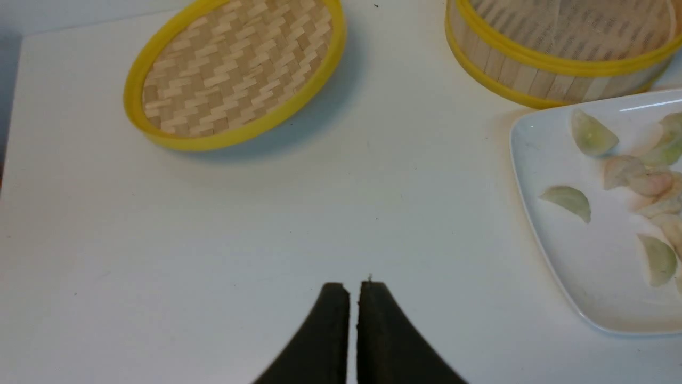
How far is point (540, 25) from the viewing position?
1.789 ft

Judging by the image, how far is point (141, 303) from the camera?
17.99 inches

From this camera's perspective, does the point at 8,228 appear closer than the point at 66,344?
No

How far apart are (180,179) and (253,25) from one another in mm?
210

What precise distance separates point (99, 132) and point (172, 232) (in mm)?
165

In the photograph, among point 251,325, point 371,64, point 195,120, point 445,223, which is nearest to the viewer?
point 251,325

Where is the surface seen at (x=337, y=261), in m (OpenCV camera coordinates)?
(-0.007, 0.061, 0.464)

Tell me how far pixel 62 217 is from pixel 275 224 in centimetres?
22.6

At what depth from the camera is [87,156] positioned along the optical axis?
53.9cm

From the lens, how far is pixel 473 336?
1.393 feet

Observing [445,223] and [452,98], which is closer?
[445,223]

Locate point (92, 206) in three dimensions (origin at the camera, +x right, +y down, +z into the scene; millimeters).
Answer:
(-264, 9, 509)

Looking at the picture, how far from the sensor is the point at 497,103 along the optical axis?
538 millimetres

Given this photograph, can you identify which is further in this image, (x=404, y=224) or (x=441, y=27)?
(x=441, y=27)

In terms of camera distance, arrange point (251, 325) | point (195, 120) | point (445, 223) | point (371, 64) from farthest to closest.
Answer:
point (371, 64), point (195, 120), point (445, 223), point (251, 325)

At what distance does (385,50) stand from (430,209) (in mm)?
217

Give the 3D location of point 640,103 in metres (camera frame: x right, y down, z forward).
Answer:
(0.310, -0.099, 0.506)

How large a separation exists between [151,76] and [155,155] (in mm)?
105

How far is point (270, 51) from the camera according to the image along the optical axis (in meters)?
0.552

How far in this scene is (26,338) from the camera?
0.448m

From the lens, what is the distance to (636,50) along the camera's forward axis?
515 millimetres

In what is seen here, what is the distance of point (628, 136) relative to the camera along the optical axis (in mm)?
499

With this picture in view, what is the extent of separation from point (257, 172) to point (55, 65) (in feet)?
1.028
